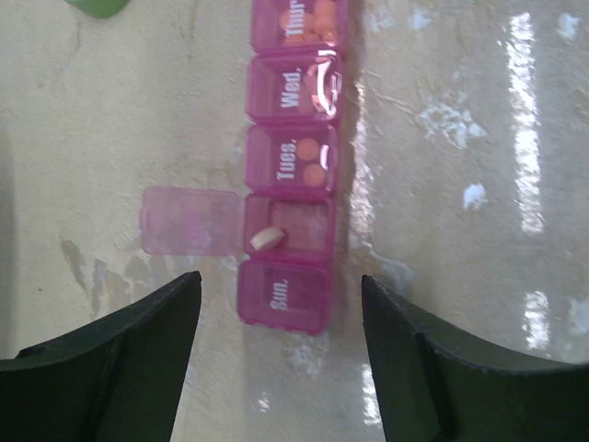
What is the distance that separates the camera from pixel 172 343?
4.49 inches

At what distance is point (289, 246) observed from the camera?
166 mm

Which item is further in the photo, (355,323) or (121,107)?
(121,107)

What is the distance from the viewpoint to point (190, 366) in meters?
0.191

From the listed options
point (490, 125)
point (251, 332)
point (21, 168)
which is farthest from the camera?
point (21, 168)

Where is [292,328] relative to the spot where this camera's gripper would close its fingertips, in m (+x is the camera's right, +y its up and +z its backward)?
(0.005, -0.019, 0.000)

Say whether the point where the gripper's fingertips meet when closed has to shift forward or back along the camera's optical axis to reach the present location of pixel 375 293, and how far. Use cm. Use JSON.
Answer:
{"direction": "back", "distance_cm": 2.6}

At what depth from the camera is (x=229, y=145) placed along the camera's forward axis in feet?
0.587

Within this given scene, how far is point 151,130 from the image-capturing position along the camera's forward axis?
0.194 m

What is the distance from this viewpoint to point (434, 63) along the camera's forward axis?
147 mm

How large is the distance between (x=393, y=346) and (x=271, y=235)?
0.246ft

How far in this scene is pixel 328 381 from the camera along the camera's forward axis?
16.6 centimetres

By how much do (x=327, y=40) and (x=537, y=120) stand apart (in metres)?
0.087

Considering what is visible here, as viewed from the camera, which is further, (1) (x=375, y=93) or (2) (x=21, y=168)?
(2) (x=21, y=168)

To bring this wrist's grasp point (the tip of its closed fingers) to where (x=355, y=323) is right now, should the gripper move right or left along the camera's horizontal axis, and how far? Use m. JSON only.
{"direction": "right", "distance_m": 0.033}

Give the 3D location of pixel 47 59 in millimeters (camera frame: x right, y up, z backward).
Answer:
(-155, 101, -218)

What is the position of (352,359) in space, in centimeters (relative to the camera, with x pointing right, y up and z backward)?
(2.4, -6.1, -16.2)

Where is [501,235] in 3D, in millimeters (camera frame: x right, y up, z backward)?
(80, -5, -141)

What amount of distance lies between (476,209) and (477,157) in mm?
21

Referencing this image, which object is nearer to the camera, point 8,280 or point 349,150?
point 349,150

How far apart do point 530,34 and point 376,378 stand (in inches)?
5.53

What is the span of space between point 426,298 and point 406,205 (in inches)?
1.58

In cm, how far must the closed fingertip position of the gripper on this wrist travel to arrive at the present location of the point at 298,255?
1.4

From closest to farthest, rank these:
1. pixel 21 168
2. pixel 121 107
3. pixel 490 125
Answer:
pixel 490 125 → pixel 121 107 → pixel 21 168

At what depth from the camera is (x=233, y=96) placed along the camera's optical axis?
178mm

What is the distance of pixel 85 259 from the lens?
213 mm

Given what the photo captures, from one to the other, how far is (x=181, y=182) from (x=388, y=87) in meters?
0.113
